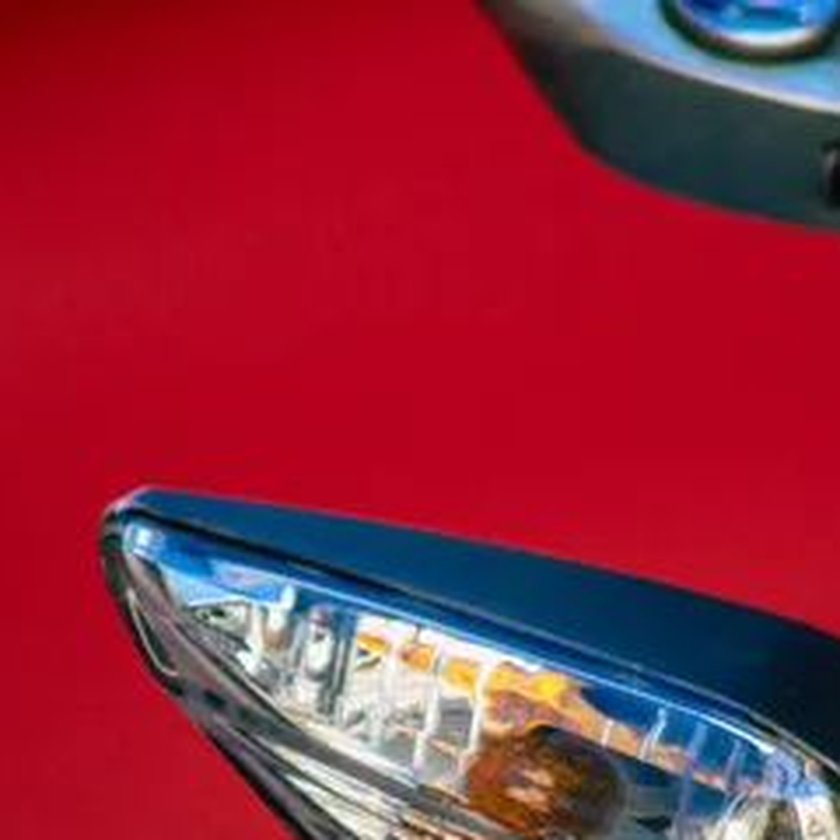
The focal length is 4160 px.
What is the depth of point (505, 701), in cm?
42.1
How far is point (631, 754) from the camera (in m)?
0.415
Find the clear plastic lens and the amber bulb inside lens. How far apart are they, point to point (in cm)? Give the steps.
Clear plastic lens: at (512, 789), depth ≈ 42.5 cm
Amber bulb inside lens: at (547, 785), depth ≈ 42.3 cm
Difference in the image plane ≈ 0.4 cm
Depth difference = 42.5 − 42.3 = 0.2 cm
Distance = √(difference in the image plane² + depth difference²) = √(0.4² + 0.2²) = 0.4 cm
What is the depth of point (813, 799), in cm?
41.0
